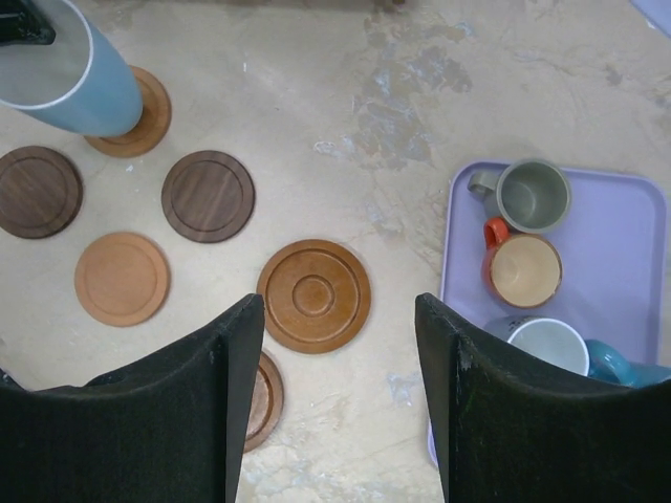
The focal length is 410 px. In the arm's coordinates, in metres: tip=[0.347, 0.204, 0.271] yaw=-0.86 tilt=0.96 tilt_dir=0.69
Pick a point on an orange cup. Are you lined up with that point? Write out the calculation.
Orange cup: at (522, 271)
Where the gripper would land if it went straight down: (332, 290)
Offset right in the image ≈ 0.163 m
Offset up in the image ≈ 0.016 m
Image right, in the arm's axes = (cos(yaw), sin(yaw)) = (cos(-0.86), sin(-0.86)) = (0.652, -0.758)
Image up, in the arm's axes = (-sin(yaw), cos(yaw)) = (0.758, 0.652)
Move = offset right × image right + offset up × image up = 0.163 × (0.652, -0.758) + 0.016 × (0.758, 0.652) = (0.118, -0.113) m
New position = tip + move = (0.347, 0.204) + (0.118, -0.113) = (0.465, 0.091) m
Distance to move = √(0.118² + (-0.113)²) = 0.163 m
Lined up (within 0.02 m)? 0.163 ≥ 0.02, so no
